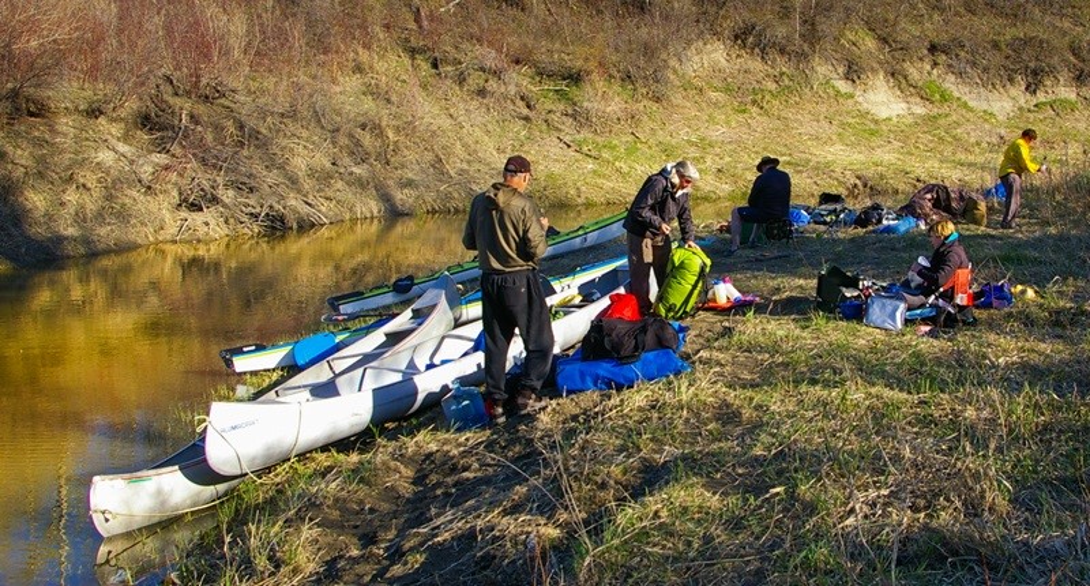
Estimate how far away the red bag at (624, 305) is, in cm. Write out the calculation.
Opposite edges: (600, 314), (642, 314)
True size: about 35.5 cm
Size in pixels = 642 - 600 = 42 px
Focal length: about 1130 px
Depth = focal length * true size / size in pixels = 1130 * 35.5 / 42 = 955.1 cm
